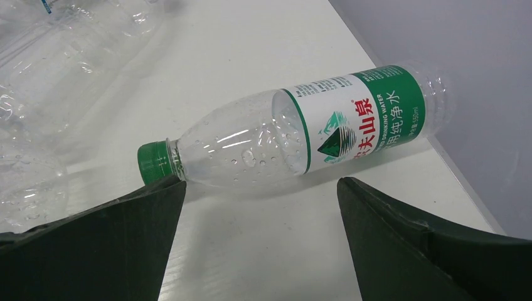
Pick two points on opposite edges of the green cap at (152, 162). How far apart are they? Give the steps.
Physical span ≈ 1.9 cm
Endpoints: (138, 165), (169, 159)
Apparent span = √((169 - 138)² + (165 - 159)²) = 32 px
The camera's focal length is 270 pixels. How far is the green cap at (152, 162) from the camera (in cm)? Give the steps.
Distance from the camera = focal length · physical span / apparent span = 270 · 1.9 / 32 = 16.0 cm
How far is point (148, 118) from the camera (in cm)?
23.3
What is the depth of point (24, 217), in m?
0.183
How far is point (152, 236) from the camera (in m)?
0.109
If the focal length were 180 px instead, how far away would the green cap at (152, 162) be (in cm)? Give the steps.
Distance from the camera = focal length · physical span / apparent span = 180 · 1.9 / 32 = 10.7 cm
